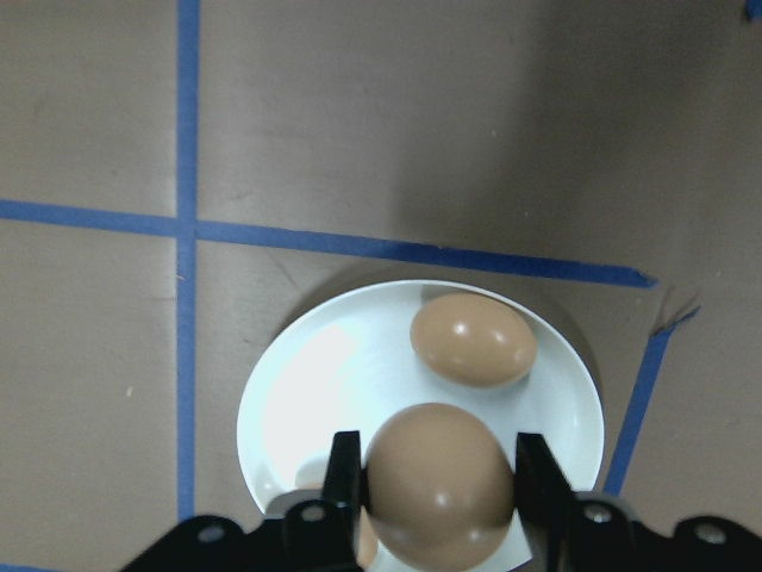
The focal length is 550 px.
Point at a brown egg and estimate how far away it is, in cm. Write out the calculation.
Pixel: (439, 483)
Endpoints: (367, 487), (512, 487)
Apparent size = 512 - 367 = 145 px
Physical size ~ 3.7 cm
Depth = focal length * physical size / apparent size = 550 * 3.7 / 145 = 14.0 cm
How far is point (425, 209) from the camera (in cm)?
25.6
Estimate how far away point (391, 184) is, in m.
0.253
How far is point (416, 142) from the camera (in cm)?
24.7
